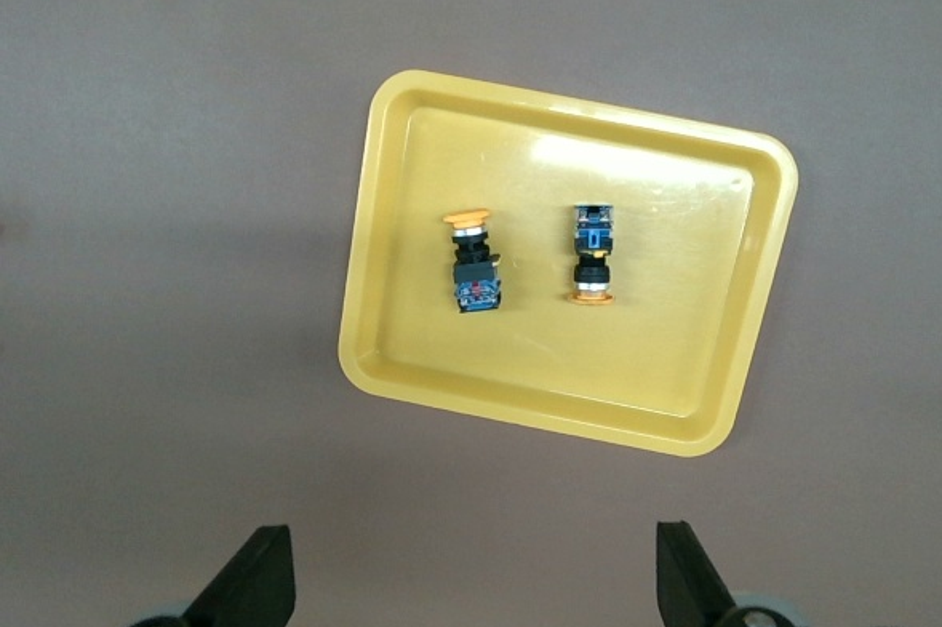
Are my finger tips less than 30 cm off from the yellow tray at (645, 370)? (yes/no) No
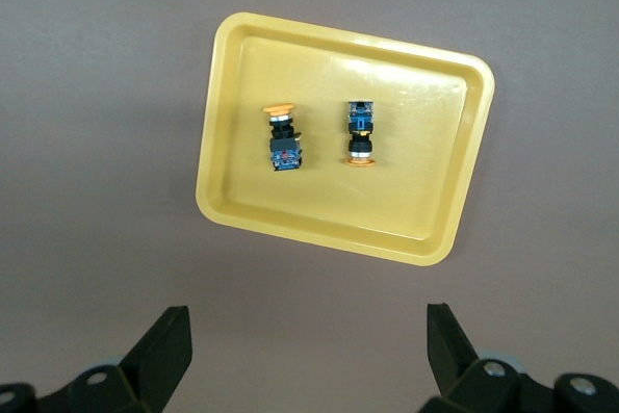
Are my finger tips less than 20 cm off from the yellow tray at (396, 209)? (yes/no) No
